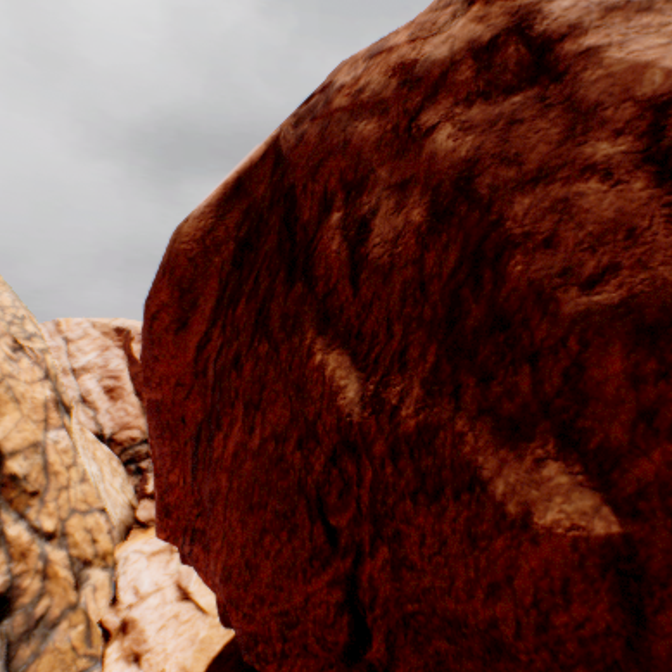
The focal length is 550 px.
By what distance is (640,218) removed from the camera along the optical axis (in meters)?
3.52

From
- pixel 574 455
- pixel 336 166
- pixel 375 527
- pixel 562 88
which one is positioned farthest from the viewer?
pixel 336 166

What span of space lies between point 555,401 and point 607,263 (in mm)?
1005

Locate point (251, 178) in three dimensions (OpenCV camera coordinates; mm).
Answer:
(-1016, -1958, 7040)

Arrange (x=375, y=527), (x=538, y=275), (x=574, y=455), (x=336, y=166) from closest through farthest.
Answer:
(x=574, y=455)
(x=538, y=275)
(x=375, y=527)
(x=336, y=166)

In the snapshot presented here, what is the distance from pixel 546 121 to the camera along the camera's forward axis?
4273 millimetres

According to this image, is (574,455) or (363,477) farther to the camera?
(363,477)

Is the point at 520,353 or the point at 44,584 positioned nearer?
the point at 520,353

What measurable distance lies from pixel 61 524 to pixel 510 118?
85.9ft

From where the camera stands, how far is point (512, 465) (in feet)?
12.3

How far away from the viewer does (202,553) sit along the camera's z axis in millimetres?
8254

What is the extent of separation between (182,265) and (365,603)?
4.56m

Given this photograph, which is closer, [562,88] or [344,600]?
[562,88]

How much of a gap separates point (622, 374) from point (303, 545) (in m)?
3.53

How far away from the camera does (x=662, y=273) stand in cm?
332

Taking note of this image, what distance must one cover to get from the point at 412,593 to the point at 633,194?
3652 millimetres

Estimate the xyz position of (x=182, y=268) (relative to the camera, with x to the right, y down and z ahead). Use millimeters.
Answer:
(-1903, -856, 7263)

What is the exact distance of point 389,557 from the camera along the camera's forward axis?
4771 mm

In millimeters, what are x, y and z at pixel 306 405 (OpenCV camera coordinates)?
(-259, 666, 5412)

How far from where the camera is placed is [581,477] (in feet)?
11.3

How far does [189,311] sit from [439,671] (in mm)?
4944

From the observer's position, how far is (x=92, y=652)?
78.4ft

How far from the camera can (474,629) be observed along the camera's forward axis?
4159mm
